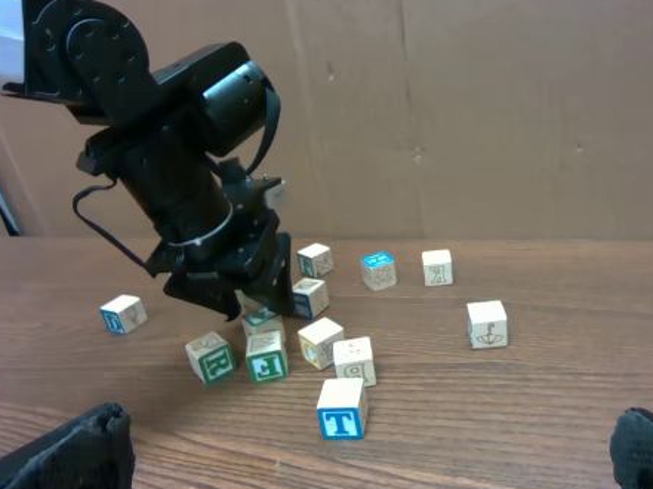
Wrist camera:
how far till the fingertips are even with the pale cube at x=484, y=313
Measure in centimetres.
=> The gripper's remaining advance to be level with the pale cube at x=484, y=313 is 28.2 centimetres.
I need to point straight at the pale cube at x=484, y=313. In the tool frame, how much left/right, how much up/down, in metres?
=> The alignment correction needed for the pale cube at x=484, y=313 in the gripper's frame is 0.084 metres right and 0.145 metres down.
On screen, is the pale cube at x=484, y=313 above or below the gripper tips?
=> The pale cube at x=484, y=313 appears above the gripper tips in the image.
